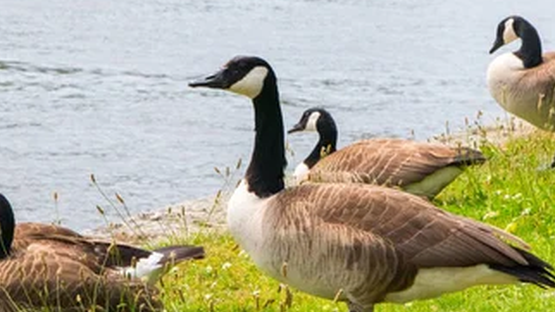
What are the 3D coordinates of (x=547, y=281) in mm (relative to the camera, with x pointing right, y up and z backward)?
(1091, -509, -6300)

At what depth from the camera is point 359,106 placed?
822 inches

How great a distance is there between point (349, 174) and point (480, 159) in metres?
0.88

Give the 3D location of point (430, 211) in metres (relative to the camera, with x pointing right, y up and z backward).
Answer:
(0.66, -0.24, -6.74)

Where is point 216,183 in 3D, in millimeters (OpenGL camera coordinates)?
(-593, -267, -15049)

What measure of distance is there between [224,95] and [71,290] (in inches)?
567

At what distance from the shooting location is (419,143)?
10320mm

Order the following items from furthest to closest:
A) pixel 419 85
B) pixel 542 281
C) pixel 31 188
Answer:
pixel 419 85, pixel 31 188, pixel 542 281

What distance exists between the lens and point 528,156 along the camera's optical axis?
12336 mm

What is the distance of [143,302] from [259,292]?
73cm

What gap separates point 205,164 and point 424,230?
977 cm

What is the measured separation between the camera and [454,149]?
10283mm

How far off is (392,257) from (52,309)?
2172mm

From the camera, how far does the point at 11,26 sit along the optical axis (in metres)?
28.6

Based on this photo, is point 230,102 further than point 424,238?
Yes

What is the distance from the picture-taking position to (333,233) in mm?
6603

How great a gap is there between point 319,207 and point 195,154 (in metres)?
10.2

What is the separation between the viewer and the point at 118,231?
1123 cm

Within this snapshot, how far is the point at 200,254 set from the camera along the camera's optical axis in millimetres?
7894

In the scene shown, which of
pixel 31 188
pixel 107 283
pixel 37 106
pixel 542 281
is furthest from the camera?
pixel 37 106

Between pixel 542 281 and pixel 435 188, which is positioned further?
pixel 435 188

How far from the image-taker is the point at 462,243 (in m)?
6.45

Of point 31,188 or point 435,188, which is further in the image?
point 31,188
